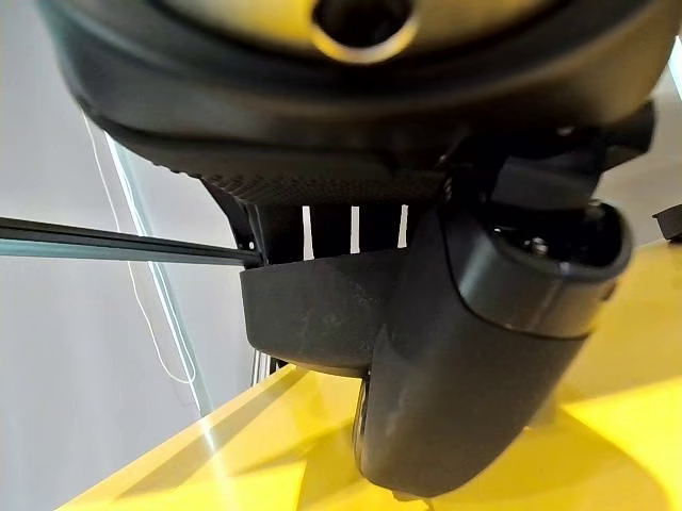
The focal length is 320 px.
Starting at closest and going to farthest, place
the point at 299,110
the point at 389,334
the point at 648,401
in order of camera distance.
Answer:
the point at 299,110
the point at 389,334
the point at 648,401

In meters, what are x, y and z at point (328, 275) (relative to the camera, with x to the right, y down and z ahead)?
(-0.008, 0.002, 0.087)

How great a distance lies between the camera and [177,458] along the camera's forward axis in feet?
0.437

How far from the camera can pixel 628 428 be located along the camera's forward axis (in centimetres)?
9.5

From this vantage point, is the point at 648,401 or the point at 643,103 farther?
the point at 648,401

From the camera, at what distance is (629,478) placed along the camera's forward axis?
8.0 centimetres

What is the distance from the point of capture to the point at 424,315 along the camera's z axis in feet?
0.211

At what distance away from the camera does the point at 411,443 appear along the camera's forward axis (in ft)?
0.246

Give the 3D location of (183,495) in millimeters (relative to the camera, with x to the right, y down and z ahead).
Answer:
(-56, 74, 105)

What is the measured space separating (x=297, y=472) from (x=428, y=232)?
9.3cm

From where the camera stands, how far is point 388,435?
3.05 inches

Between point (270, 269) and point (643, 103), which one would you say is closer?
point (643, 103)

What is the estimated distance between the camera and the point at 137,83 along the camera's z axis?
0.160ft

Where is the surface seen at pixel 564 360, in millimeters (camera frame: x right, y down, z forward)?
(40, 18, 62)

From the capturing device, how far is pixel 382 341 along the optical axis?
0.078 meters

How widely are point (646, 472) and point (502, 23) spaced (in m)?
0.106

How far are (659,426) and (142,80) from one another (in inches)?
5.74

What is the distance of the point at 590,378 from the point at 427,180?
112mm

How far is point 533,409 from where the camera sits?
67 millimetres

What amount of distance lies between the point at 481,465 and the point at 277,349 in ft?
0.203

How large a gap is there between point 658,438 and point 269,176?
0.123 m

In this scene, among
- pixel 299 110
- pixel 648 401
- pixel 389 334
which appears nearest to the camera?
pixel 299 110

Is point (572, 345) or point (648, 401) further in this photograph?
point (648, 401)
